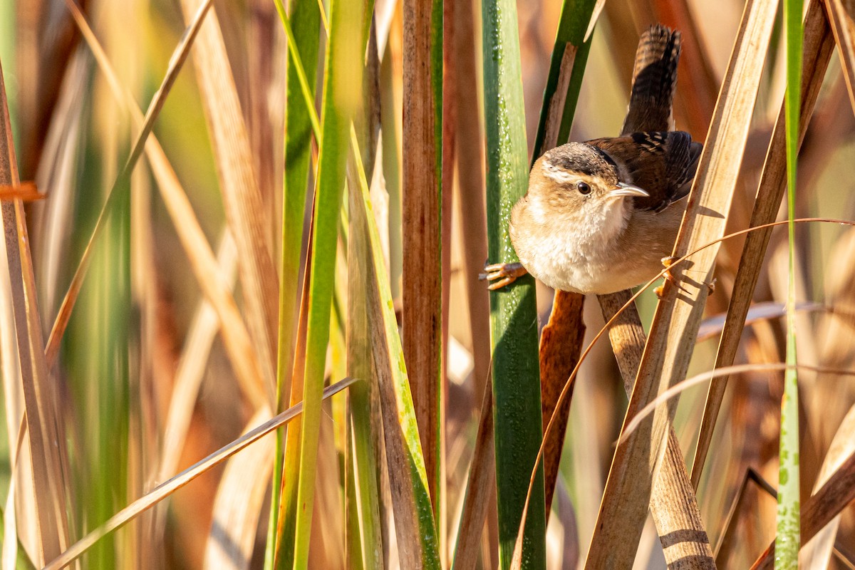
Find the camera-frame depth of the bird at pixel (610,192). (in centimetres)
30.8 cm

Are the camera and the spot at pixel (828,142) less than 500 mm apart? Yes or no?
yes

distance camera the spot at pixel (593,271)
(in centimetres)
29.5 cm

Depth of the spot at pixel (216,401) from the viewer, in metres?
0.357 m

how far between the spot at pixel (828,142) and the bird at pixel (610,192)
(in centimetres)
7.2 cm

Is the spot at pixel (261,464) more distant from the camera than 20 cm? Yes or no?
yes

